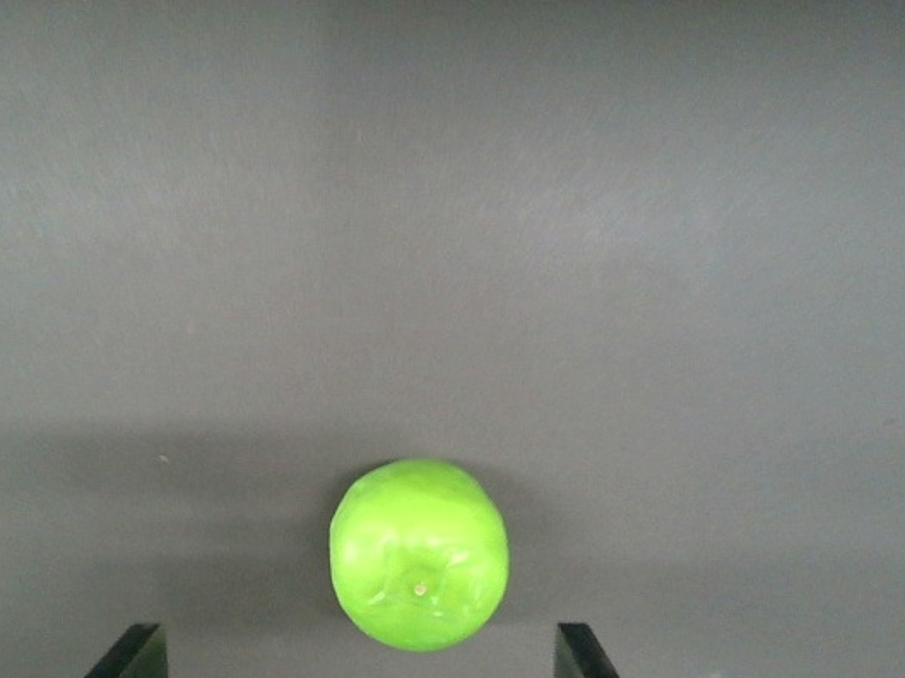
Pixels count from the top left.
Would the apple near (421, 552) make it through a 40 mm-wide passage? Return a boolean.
False
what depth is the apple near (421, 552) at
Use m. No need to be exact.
0.26 m.
